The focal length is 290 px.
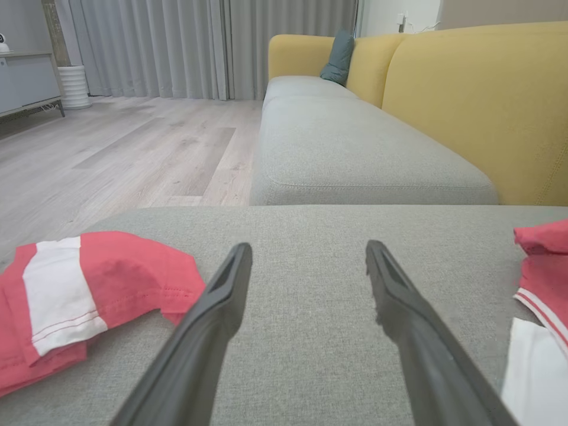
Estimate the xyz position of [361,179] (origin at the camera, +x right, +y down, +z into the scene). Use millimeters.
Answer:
(163, -71, 604)

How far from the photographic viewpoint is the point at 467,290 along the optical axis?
25.5cm

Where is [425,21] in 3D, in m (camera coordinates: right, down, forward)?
(0.848, -1.151, 1.685)

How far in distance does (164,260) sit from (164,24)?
3.80m

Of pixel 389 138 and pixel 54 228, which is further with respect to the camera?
pixel 54 228

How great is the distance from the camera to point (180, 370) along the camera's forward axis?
0.06 metres

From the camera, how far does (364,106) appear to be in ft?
4.25

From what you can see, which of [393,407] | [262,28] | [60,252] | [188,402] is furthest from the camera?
[262,28]

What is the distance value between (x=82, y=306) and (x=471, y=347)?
292mm

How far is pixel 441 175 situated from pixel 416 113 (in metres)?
0.62

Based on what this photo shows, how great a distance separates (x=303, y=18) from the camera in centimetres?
322.6

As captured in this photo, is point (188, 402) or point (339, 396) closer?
point (188, 402)

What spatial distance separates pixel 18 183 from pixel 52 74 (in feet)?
5.14

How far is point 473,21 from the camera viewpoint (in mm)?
1249

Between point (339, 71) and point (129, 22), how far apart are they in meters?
2.49

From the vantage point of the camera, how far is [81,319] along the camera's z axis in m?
0.21

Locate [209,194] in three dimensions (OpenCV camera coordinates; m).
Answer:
(-0.324, -0.078, 1.311)

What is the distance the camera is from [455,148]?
0.85 metres

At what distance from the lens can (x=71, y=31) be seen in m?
3.16

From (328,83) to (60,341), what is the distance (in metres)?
2.21

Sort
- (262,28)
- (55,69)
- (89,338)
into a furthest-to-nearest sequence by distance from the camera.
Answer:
(262,28) > (55,69) > (89,338)

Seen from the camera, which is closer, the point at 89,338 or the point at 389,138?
the point at 89,338

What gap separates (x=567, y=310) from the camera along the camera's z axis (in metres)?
0.21
